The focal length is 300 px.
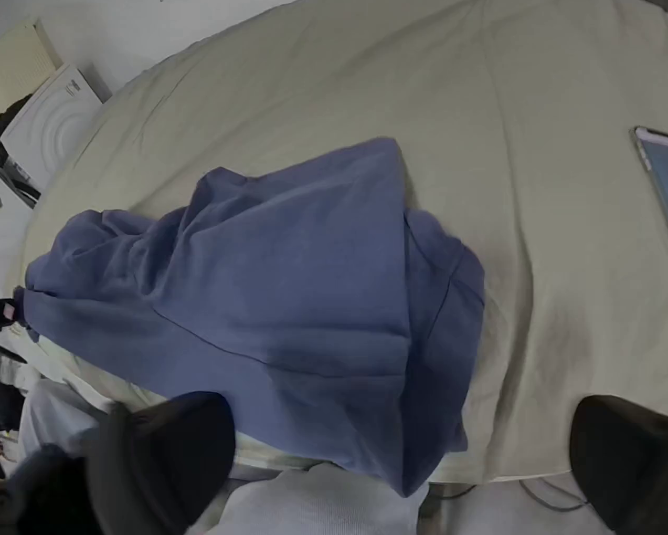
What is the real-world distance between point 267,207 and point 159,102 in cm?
55.9

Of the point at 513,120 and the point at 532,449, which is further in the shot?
the point at 513,120

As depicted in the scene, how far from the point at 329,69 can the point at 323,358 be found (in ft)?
1.128

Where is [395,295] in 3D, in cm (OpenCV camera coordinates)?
(3.6, 1.7, 17.2)

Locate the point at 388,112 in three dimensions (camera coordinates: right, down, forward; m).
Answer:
(0.046, -0.147, 0.254)

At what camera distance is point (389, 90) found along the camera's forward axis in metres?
0.271

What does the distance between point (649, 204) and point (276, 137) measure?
347 mm

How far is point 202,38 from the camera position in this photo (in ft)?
3.125

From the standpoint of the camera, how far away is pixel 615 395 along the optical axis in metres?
0.102

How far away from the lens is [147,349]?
26.2cm

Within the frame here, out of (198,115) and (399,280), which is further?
(198,115)

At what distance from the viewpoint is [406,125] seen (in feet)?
0.782

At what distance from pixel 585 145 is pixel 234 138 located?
360 millimetres

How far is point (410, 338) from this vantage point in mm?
157

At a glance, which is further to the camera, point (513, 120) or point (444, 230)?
point (513, 120)

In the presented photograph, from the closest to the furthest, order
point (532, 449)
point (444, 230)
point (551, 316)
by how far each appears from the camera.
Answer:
point (532, 449) → point (551, 316) → point (444, 230)

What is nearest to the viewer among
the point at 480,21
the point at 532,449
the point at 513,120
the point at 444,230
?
the point at 532,449

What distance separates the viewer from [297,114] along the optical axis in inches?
11.74

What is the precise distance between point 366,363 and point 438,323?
0.049m

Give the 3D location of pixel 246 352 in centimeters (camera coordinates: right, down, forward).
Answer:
(-6.8, 6.3, 21.8)

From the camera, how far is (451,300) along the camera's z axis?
158 mm

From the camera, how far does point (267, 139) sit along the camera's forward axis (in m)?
0.294

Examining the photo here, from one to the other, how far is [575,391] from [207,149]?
0.415 m
